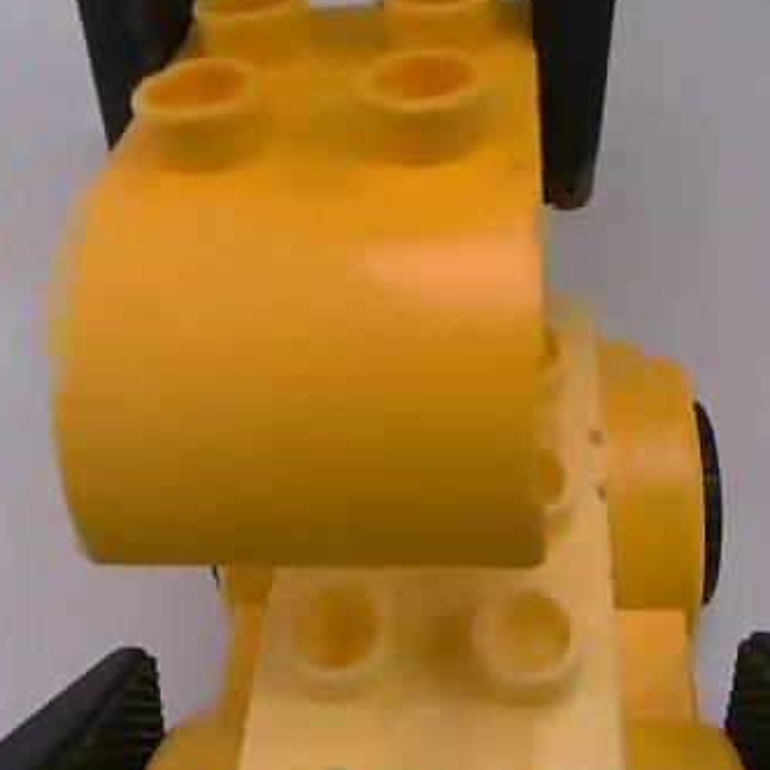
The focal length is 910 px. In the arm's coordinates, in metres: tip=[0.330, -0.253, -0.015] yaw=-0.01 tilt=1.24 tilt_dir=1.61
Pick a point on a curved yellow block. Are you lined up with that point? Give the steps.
Curved yellow block: at (298, 371)
Going straight down, the gripper lands at: (445, 694)
Gap right in the picture ≈ -0.001 m
Gap up in the picture ≈ -0.003 m
Picture right, in the arm's axes = (cos(yaw), sin(yaw)) = (cos(-0.01), sin(-0.01)) = (1.000, -0.010)
Picture up, in the arm's axes = (-sin(yaw), cos(yaw)) = (0.010, 1.000)
Move = gap right × picture right + gap up × picture up = -0.001 × (1.000, -0.010) + (-0.003) × (0.010, 1.000) = (-0.001, -0.003) m
Goal = tip + move = (0.330, -0.253) + (-0.001, -0.003) = (0.329, -0.256) m
Length of the move = √((-0.001)² + (-0.003)²) = 0.003 m
Lined up (within 0.02 m)? 0.003 < 0.02, so yes
